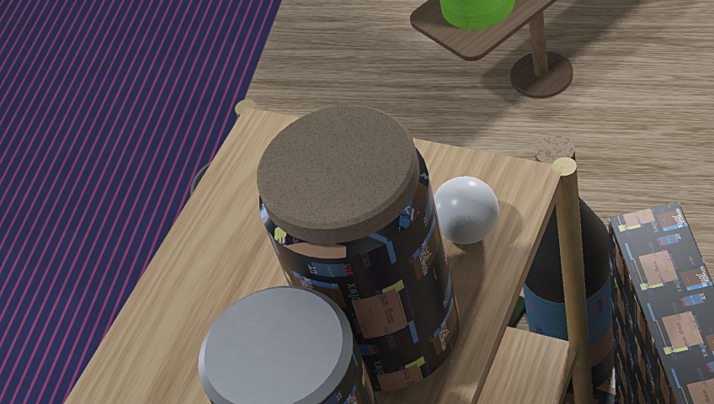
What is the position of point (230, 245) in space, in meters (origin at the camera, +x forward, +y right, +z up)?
(0.732, -0.079, -0.027)

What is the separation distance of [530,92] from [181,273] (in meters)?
0.703

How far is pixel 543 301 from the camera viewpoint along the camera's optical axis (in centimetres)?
98.8

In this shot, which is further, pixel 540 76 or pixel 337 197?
pixel 540 76

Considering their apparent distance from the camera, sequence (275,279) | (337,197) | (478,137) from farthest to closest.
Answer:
(478,137) > (275,279) > (337,197)

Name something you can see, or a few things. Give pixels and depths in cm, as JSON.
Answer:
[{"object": "ball", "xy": [466, 209], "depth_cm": 66.8}]

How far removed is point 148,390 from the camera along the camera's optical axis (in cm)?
67.4

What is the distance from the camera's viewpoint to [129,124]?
241.9cm

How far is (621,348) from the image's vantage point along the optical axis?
0.975m

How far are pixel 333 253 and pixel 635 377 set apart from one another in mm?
471

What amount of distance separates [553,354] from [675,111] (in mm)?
507

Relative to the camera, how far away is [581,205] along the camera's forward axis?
0.933 m

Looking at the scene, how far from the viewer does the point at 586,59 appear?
4.468 ft

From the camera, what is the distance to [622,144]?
50.04 inches

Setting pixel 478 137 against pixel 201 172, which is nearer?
pixel 201 172

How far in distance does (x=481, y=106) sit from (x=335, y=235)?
83.3cm

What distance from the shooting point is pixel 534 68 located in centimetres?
134.4

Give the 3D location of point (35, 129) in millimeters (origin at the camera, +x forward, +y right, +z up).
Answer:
(2464, -675, 153)
